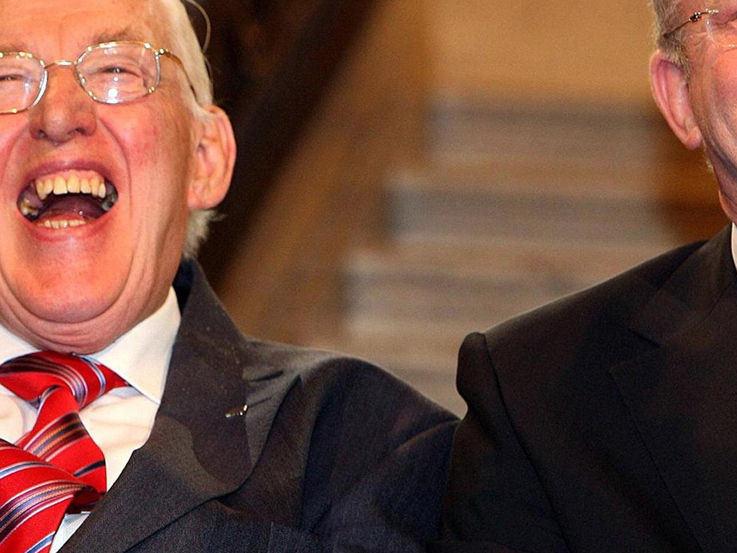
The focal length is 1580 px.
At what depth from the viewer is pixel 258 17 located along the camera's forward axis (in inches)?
171

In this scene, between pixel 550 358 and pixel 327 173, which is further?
pixel 327 173

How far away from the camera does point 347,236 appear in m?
4.27

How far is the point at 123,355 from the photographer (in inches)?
92.7

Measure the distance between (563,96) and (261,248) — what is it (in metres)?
1.19

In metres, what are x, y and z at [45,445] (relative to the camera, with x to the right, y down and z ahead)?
(-0.44, 0.23, 2.19)

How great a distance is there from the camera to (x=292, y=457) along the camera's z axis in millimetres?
2200

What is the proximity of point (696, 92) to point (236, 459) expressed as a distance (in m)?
0.82

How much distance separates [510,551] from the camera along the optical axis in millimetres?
2048

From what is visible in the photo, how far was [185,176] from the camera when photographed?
2.42 metres

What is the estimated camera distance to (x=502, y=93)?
15.5 ft

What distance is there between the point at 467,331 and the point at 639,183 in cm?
71

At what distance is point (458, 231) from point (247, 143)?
657mm

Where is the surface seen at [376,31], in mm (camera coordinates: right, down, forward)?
(25, -756, 4877)

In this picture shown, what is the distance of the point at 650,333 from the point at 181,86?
821mm

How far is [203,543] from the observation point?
2068mm

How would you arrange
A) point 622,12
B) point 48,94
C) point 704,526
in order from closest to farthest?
point 704,526 → point 48,94 → point 622,12

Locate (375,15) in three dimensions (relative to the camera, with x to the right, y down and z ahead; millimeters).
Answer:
(22, -825, 4981)

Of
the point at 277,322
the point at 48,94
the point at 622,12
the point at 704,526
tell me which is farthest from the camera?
the point at 622,12

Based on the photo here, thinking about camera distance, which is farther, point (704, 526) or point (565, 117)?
point (565, 117)

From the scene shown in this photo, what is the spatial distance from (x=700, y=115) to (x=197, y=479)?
2.82 ft

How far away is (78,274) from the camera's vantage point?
2280mm

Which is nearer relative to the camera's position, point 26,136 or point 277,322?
point 26,136
